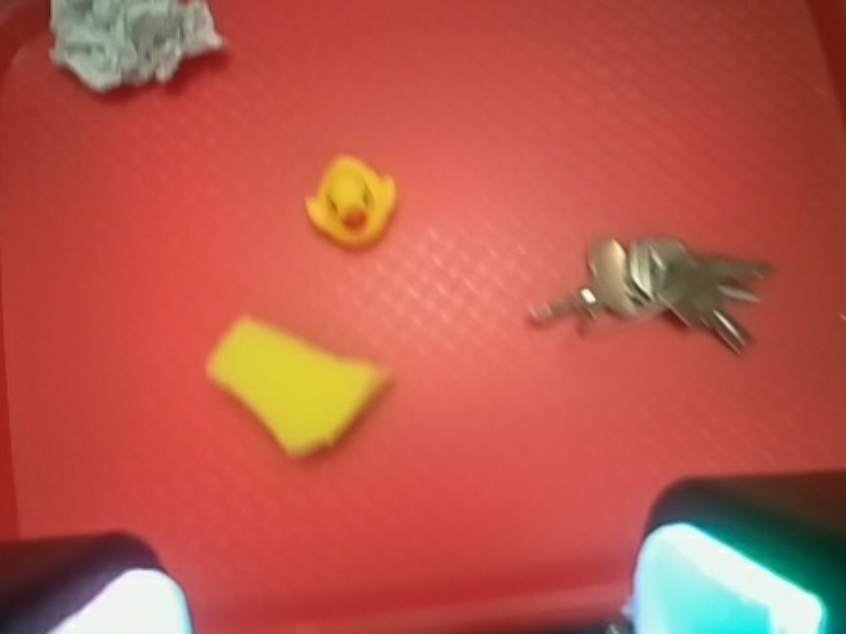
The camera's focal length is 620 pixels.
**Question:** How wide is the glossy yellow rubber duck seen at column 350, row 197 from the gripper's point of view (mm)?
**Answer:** I'd say 31mm.

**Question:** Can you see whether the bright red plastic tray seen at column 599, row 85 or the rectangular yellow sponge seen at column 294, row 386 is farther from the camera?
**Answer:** The more distant is the bright red plastic tray.

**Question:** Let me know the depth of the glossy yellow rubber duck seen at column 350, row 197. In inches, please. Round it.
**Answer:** I'd estimate 9in.

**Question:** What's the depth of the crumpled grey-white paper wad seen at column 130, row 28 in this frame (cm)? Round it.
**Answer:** It's roughly 23cm from the lens.

